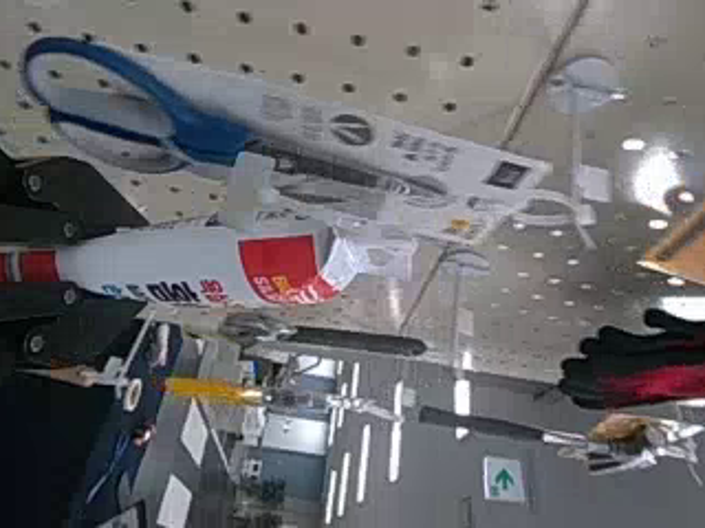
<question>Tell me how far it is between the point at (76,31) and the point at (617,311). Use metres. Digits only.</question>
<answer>0.46</answer>
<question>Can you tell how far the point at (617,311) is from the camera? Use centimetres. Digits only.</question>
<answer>44</answer>
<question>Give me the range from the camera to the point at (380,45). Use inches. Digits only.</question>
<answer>10</answer>
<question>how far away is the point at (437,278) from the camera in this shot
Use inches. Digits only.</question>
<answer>17</answer>
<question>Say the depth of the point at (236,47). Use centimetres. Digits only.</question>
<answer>25</answer>
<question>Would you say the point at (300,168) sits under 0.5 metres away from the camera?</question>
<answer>Yes.</answer>
